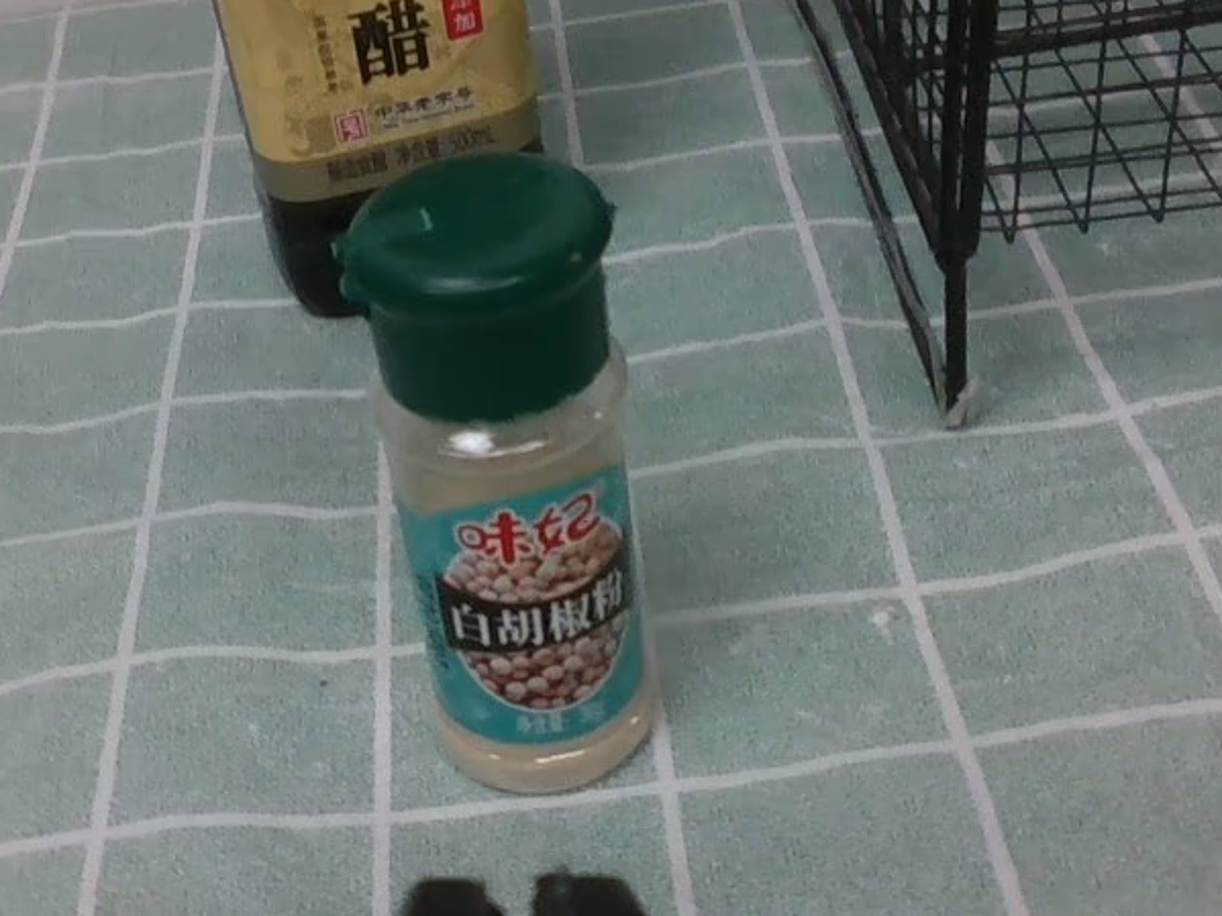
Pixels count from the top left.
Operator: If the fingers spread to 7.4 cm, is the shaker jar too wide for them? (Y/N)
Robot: N
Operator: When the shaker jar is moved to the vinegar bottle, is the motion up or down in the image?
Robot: up
